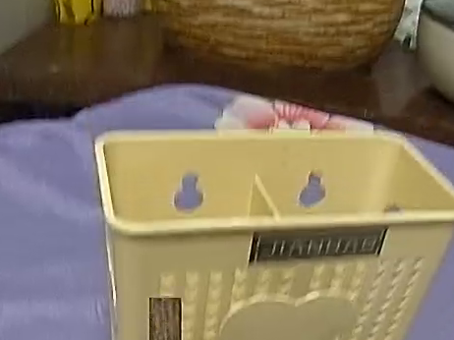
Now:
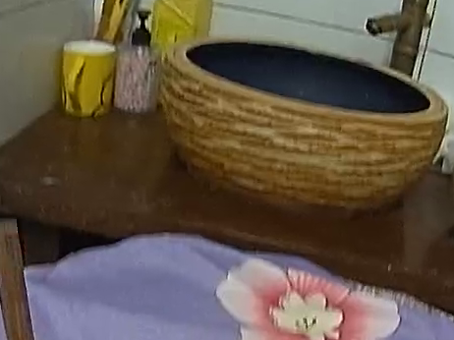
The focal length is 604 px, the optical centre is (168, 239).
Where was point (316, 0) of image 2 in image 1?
out of view
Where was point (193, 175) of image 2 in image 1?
[182, 55]
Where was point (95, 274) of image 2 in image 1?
[107, 119]
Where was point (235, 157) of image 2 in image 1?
[219, 30]
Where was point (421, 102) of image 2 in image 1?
out of view
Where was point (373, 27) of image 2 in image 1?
out of view
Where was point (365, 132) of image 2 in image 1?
out of view
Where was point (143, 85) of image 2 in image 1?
out of view
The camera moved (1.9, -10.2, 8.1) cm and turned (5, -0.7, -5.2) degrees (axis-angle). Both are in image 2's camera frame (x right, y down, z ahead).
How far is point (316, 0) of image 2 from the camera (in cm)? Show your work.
Same point in image 1: out of view, so can't triangulate
Depth by eye ≈ 94.1 cm
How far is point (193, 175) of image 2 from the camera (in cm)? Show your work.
Same point in image 1: (182, 55)
Lens distortion: too large to triangulate
Depth by eye ≈ 77.5 cm
